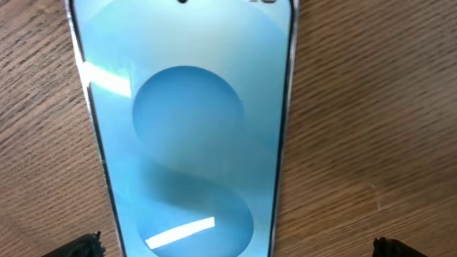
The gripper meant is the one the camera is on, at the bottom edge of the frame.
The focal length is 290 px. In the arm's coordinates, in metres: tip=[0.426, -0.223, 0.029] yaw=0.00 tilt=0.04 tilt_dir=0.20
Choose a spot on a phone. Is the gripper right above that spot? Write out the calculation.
Phone: at (185, 46)
Where the gripper would land: (240, 198)
Error right in the image ≈ -0.018 m
Error up in the image ≈ 0.060 m
Image right, in the arm's axes = (cos(yaw), sin(yaw)) = (cos(0.00), sin(0.00)) = (1.000, 0.000)
Image up, in the arm's axes = (-sin(yaw), cos(yaw)) = (0.000, 1.000)
Move = error right × image right + error up × image up = -0.018 × (1.000, 0.000) + 0.060 × (0.000, 1.000) = (-0.018, 0.060) m
New position = tip + move = (0.426, -0.223) + (-0.018, 0.060) = (0.408, -0.163) m
Distance to move = √((-0.018)² + 0.060²) = 0.063 m
Lined up (within 0.02 m)? 0.063 ≥ 0.02, so no
